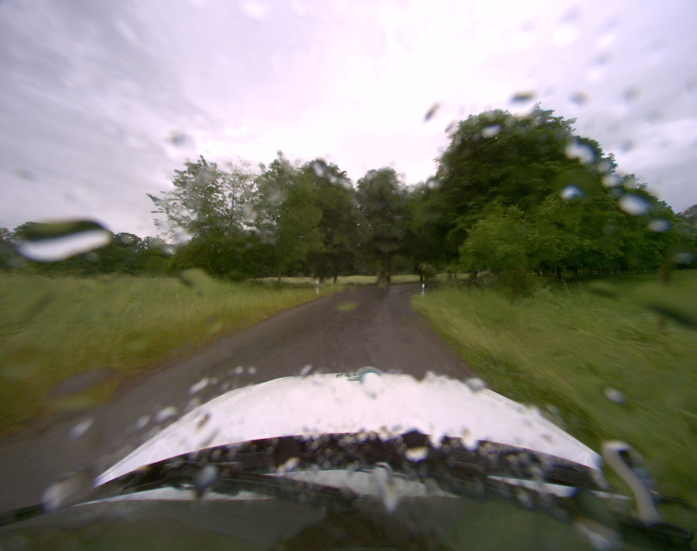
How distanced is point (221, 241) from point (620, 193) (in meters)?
39.5

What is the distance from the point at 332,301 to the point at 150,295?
8.57 m

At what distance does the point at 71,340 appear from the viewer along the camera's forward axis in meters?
3.77

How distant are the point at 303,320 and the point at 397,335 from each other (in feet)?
11.4

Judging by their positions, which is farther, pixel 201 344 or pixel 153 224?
pixel 153 224

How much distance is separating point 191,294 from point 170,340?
397 centimetres

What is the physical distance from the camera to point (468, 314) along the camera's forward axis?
7862 mm

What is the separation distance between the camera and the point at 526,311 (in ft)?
21.0

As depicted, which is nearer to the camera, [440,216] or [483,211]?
[483,211]

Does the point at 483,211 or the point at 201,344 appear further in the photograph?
the point at 483,211

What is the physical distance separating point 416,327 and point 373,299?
25.4 feet

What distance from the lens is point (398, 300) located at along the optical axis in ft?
51.4

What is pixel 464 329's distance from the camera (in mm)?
5451

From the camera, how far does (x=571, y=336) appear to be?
14.1ft

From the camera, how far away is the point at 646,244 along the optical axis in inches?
1071

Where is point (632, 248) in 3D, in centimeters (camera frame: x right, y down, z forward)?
(2971, -265, 2781)

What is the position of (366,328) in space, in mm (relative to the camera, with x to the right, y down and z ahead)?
(372, 1528, 7397)

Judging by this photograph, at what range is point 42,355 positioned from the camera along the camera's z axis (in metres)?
3.43

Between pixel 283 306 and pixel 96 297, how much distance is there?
636cm

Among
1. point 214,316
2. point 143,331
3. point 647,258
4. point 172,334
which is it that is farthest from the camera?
point 647,258

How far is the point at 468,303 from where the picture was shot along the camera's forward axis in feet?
30.7

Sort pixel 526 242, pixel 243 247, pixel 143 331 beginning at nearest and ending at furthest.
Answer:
pixel 143 331 < pixel 526 242 < pixel 243 247

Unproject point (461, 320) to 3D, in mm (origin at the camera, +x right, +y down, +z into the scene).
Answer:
(2759, 1181, 6658)
